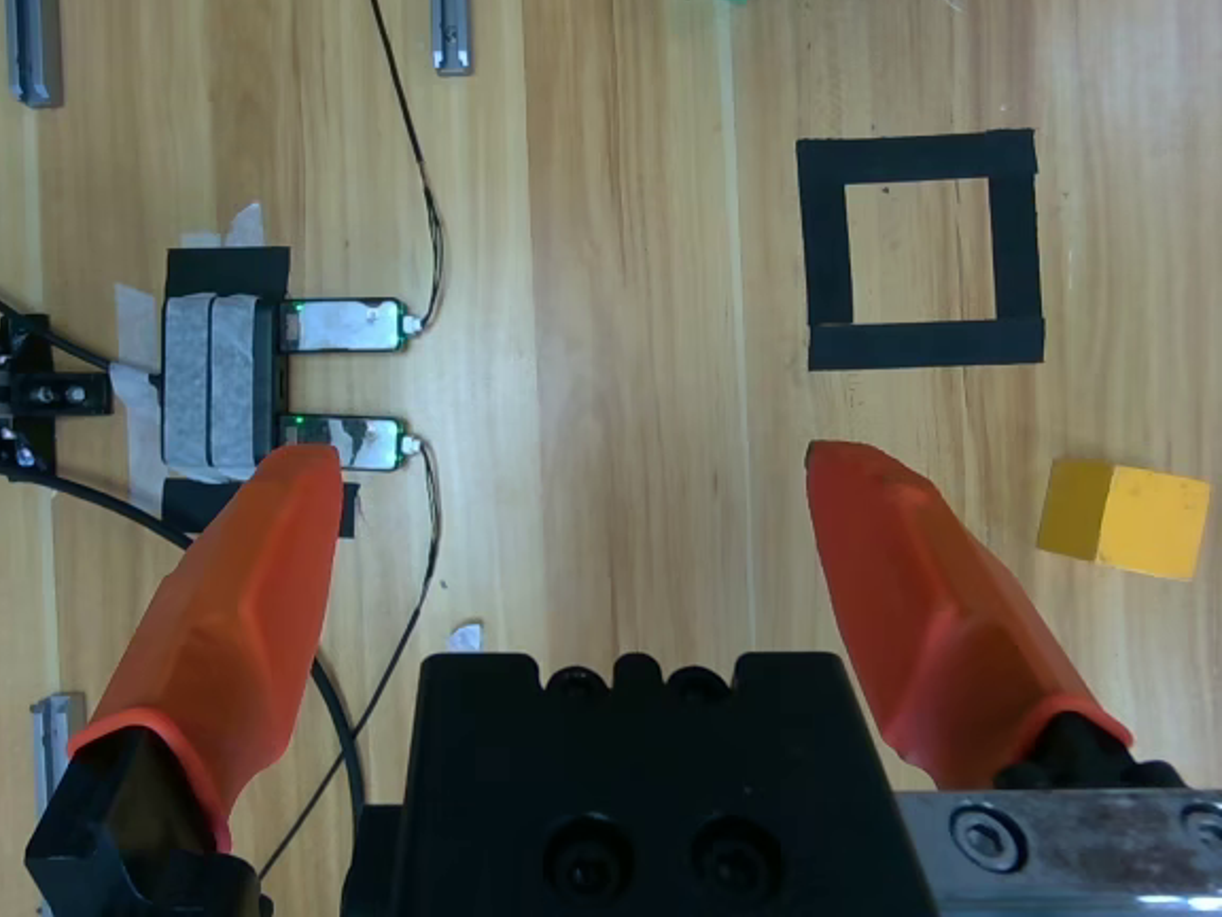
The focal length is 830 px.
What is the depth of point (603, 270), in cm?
36.8
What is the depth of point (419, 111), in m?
0.370
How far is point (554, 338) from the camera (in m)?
0.369
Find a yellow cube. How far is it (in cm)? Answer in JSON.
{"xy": [1125, 518], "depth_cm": 32.3}
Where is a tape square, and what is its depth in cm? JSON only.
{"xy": [919, 251], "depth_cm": 36.3}
